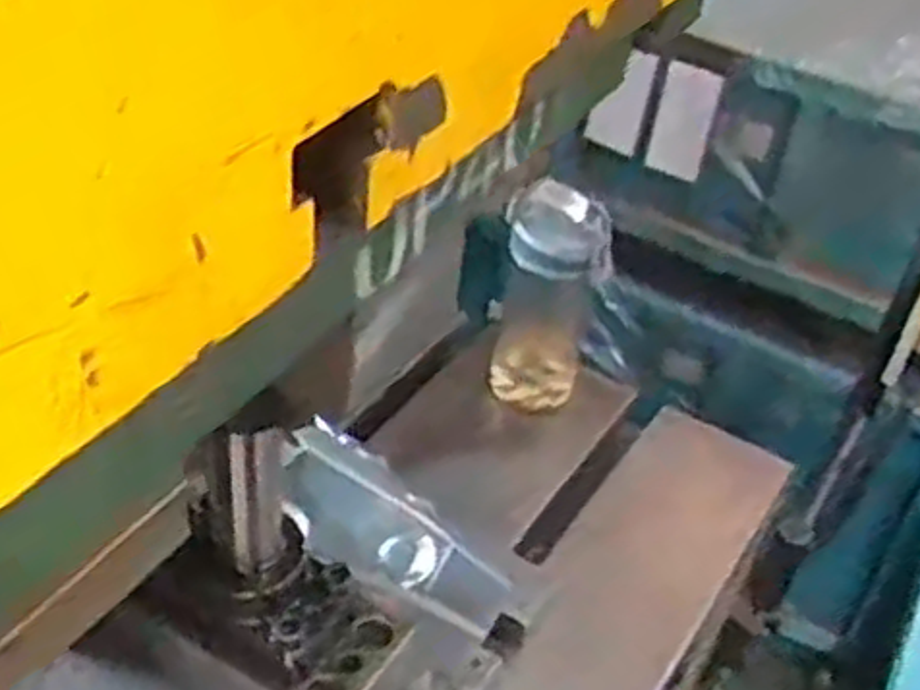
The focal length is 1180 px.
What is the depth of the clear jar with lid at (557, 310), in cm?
91.4
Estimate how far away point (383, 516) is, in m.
0.729
